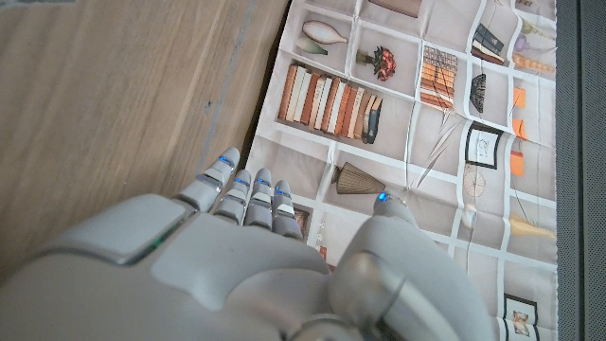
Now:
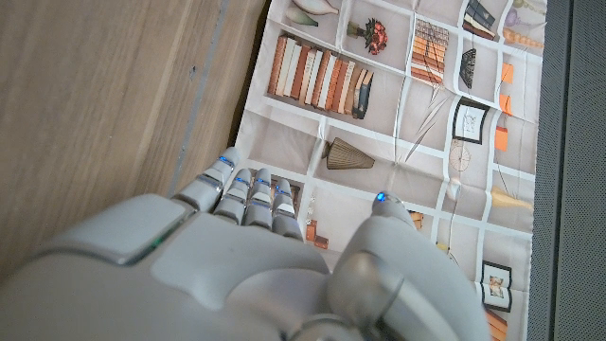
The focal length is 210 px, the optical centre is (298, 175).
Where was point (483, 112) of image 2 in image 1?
[496, 136]
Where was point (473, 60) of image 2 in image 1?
[484, 84]
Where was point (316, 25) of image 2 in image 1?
[326, 53]
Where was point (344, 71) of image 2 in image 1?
[353, 97]
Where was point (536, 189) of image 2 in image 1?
[558, 217]
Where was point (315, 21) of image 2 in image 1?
[325, 50]
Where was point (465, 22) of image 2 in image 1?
[473, 48]
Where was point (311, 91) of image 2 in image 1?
[320, 117]
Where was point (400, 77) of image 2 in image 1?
[409, 102]
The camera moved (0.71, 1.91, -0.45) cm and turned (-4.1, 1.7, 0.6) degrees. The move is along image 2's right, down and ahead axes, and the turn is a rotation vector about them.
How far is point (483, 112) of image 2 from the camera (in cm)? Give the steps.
Match in image 1: (496, 136)
Lens distortion: small
Without the rotation = (496, 136) rotated by (4.1, -1.7, -0.6) degrees = (487, 119)
Parallax in y = 119 - 112 = 7 px, too small to triangulate
Estimated depth: about 59.5 cm
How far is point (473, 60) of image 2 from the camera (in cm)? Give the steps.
Match in image 1: (484, 84)
Lens distortion: small, but non-square pixels can throw off triangulation
Estimated depth: about 60.8 cm
